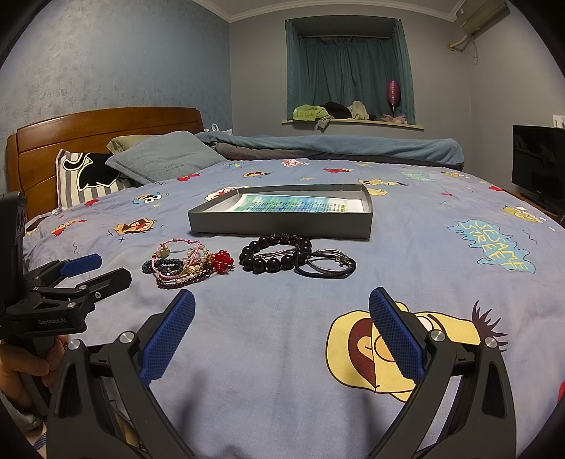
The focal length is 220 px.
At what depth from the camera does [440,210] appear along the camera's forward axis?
348 millimetres

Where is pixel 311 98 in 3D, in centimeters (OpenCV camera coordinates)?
(41.6, -176.6, 248.3)

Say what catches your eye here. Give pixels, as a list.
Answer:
- stiffer black bead bracelet (275,254)

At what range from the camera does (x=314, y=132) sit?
89.82 inches

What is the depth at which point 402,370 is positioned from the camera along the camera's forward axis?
0.209ft

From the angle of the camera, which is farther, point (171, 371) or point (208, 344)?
point (208, 344)

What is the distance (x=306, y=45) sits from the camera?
2214 millimetres

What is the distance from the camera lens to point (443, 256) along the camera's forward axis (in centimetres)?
20.7

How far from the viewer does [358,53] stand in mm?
2116

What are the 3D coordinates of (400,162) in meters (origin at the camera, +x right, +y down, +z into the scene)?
(0.699, -0.399, 1.073)

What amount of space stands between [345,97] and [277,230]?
2.953 m

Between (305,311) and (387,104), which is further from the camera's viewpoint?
(387,104)

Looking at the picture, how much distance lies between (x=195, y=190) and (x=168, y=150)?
0.609 meters

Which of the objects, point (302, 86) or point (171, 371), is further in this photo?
point (302, 86)

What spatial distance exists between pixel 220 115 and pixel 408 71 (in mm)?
2241

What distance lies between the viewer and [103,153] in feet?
3.052

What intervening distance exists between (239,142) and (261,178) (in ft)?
2.454

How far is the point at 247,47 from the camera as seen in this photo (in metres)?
1.992
